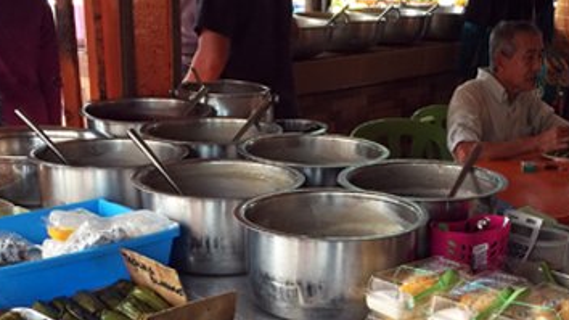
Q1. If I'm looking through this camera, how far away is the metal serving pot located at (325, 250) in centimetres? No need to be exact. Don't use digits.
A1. one hundred eighty-four centimetres

